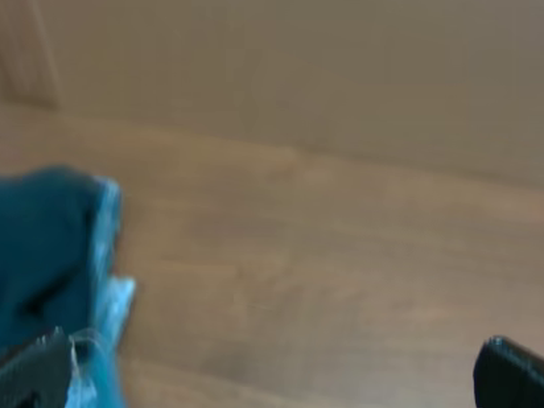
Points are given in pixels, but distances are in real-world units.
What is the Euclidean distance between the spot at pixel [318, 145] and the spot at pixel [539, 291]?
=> 13.3 inches
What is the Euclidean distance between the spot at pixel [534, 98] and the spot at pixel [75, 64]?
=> 25.1 inches
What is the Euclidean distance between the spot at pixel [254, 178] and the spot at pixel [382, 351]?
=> 11.2 inches
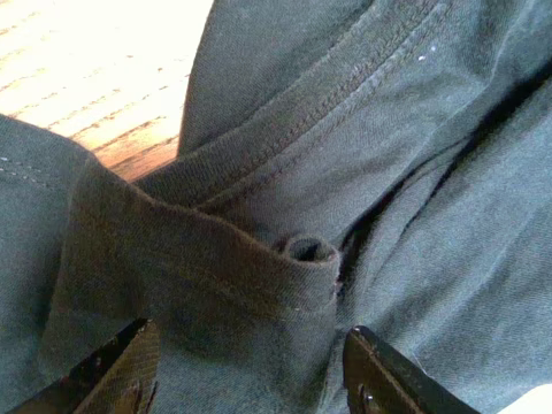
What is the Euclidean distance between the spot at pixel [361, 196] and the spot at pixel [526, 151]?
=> 2.1 inches
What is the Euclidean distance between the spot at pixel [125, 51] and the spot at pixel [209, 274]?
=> 2.8 inches
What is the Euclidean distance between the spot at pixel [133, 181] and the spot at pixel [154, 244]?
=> 0.9 inches
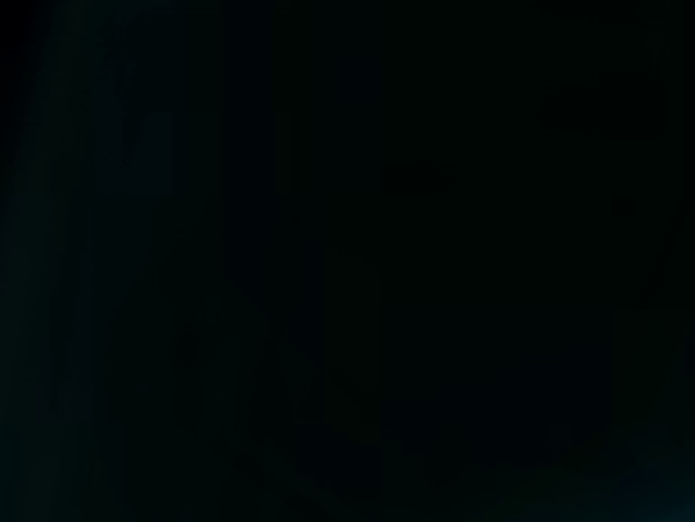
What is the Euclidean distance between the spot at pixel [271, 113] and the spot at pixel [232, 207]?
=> 0.4 inches
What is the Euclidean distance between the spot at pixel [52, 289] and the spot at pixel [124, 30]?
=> 1.0 inches
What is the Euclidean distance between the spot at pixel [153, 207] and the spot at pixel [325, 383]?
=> 1.0 inches
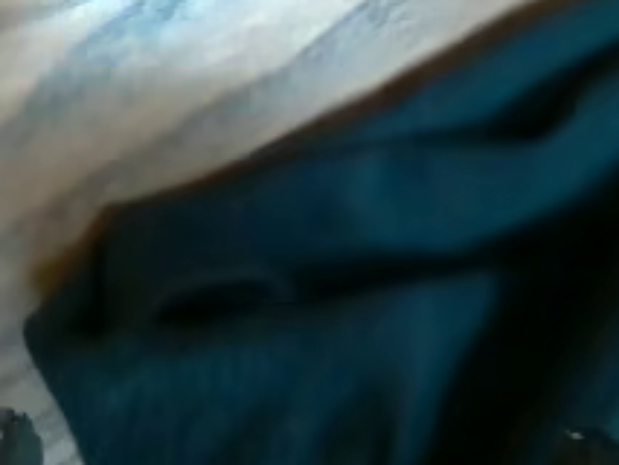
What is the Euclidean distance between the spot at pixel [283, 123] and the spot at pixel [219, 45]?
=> 0.7 inches
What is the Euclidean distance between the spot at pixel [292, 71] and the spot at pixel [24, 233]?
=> 2.0 inches
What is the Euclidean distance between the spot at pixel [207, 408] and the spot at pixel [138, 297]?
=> 0.8 inches
